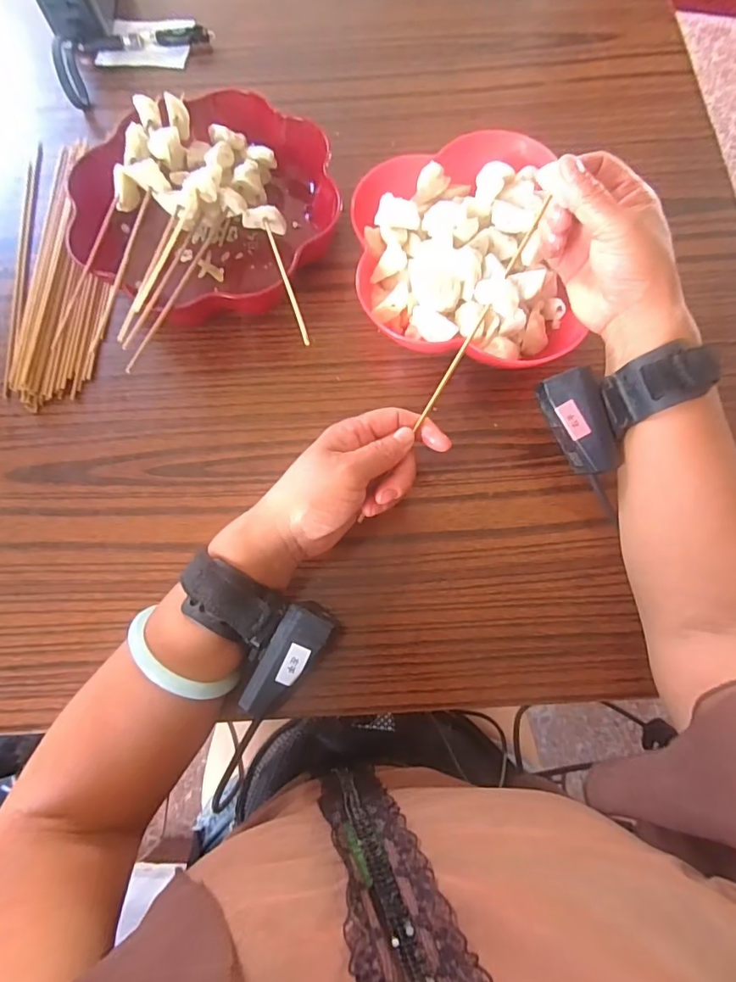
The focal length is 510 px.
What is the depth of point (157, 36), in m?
0.485
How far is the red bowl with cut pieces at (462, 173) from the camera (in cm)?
39.1
